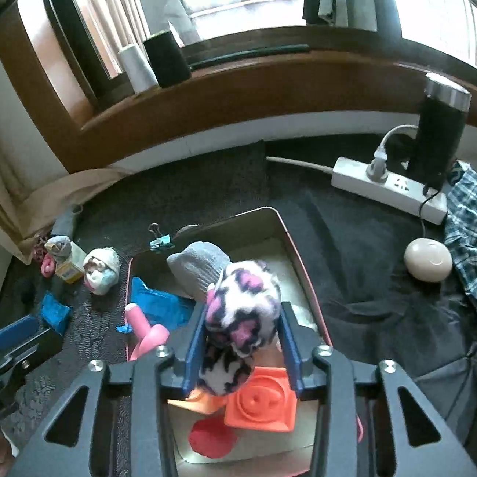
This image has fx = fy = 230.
Find an orange block. Give the pixel, then the depth in cm.
Answer:
261,404, 14 centimetres
How wide is the leopard-patterned plush, for grasping purposes? Report lengths in cm. A rough figure will do.
Answer:
About 3 centimetres, judging by the image.
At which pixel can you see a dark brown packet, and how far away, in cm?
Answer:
I don't see a dark brown packet.
